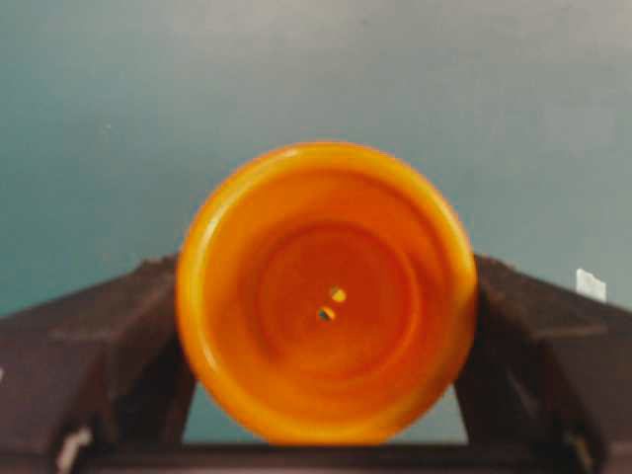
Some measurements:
How far does point (450, 40) lie from the point of view of this shot, in cm?

Looks like 26.3 cm.

Tell me how far it is between point (570, 78) and point (42, 233). (in cm)

approx 22.8 cm

please estimate depth for point (510, 273)
(in cm)

Approximately 11.7 cm.

Need depth of point (613, 258) from the camera. (in cm)

25.2 cm from the camera.

